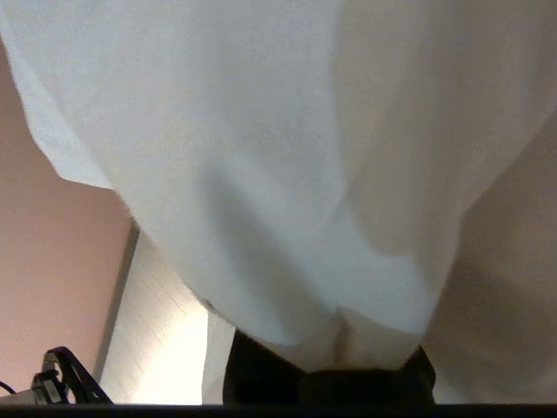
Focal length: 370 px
**Question:** How far into the scene is the point at (118, 263), counting from the camera?
**Answer:** Roughly 1.62 m.

**Question:** Length of the straight line joining the point at (183, 315) and the point at (173, 331)?
**Answer:** Best guess: 0.11 m.

**Question:** Tell me the distance between the point at (118, 263) and the point at (8, 267).
**Answer:** It comes to 0.44 m.

**Question:** Which of the point at (6, 200) and the point at (173, 331) is the camera farther from?
**Answer:** The point at (173, 331) is the more distant one.

**Question:** For this image, determine the depth of the point at (183, 315).
**Answer:** Depth: 1.45 m.

**Question:** Which is nearer in depth, the point at (89, 346) or the point at (18, 289)?
**Answer:** The nearer one is the point at (18, 289).

**Question:** Depth reading at the point at (8, 267)?
**Answer:** The camera is 1.23 m from the point at (8, 267).

